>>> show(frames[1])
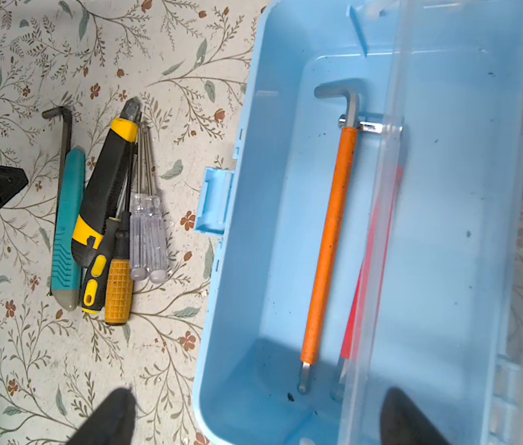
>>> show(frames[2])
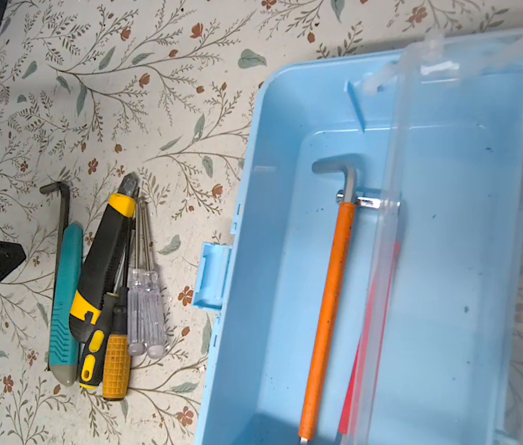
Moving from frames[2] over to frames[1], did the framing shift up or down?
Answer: down
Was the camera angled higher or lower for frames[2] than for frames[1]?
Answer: higher
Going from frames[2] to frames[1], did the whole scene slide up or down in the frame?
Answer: up
